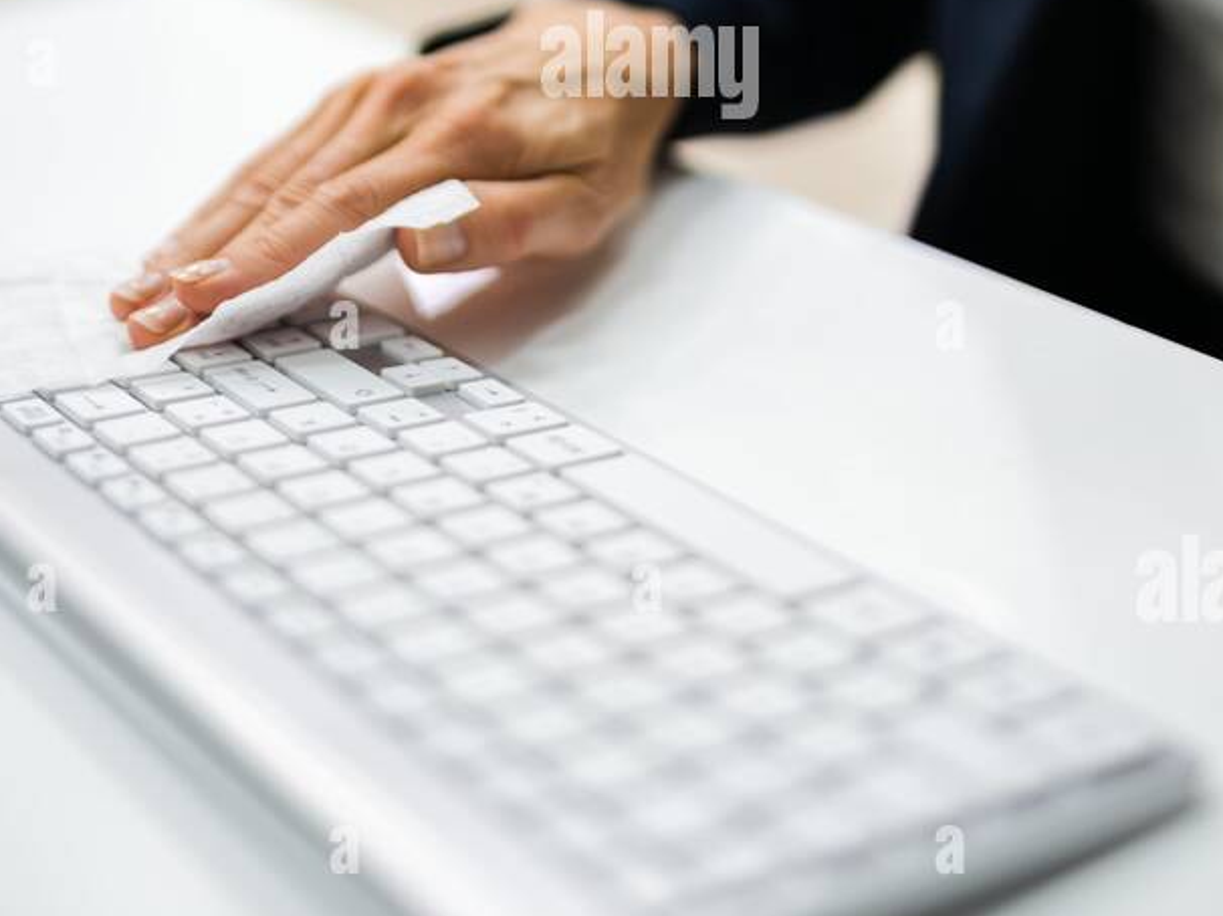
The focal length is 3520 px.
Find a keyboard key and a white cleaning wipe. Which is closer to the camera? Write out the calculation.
Keyboard key: pixel (703, 521), depth ≈ 85.0 cm
White cleaning wipe: pixel (87, 331), depth ≈ 96.1 cm
Compare the depths: 85.0 < 96.1
Closer: keyboard key
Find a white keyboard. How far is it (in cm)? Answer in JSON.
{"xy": [598, 636], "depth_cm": 79.8}
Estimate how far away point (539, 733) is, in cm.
76.6
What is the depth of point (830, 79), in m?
1.288
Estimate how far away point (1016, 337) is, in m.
0.992
